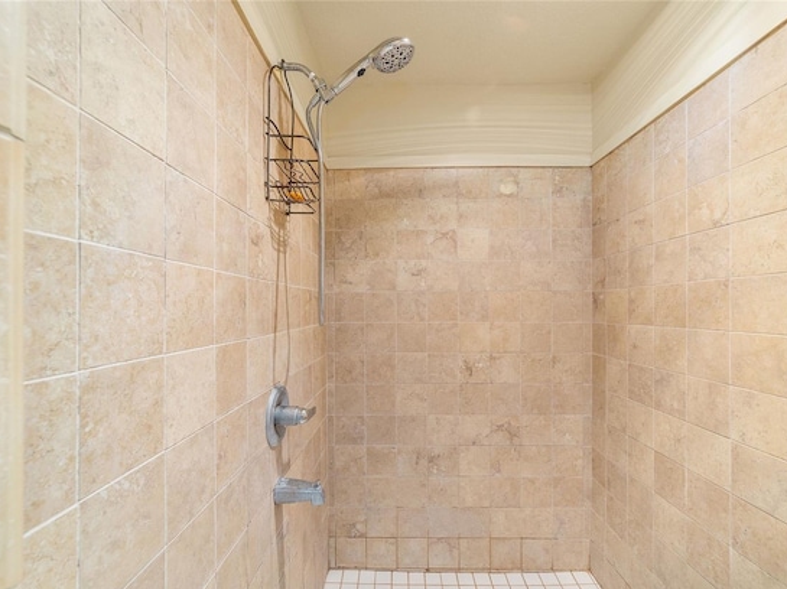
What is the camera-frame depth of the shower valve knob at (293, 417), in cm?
118.1
